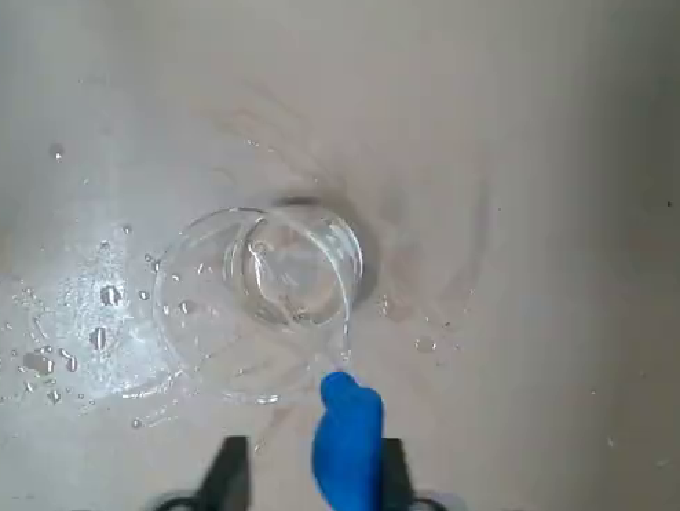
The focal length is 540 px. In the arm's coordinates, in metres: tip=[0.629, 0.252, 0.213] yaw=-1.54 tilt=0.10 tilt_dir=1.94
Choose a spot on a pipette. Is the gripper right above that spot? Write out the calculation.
Pipette: at (347, 448)
Going straight down, the gripper lands at: (315, 461)
Offset right in the picture ≈ 0.011 m
Offset up in the picture ≈ 0.012 m
Picture right, in the arm's axes = (cos(yaw), sin(yaw)) = (cos(-1.54), sin(-1.54)) = (0.031, -1.000)
Picture up, in the arm's axes = (-sin(yaw), cos(yaw)) = (1.000, 0.031)
Move = offset right × picture right + offset up × picture up = 0.011 × (0.031, -1.000) + 0.012 × (1.000, 0.031) = (0.012, -0.011) m
Goal = tip + move = (0.629, 0.252) + (0.012, -0.011) = (0.641, 0.241) m
Distance to move = √(0.012² + (-0.011)²) = 0.016 m
Lined up (within 0.02 m)? 0.016 < 0.02, so yes
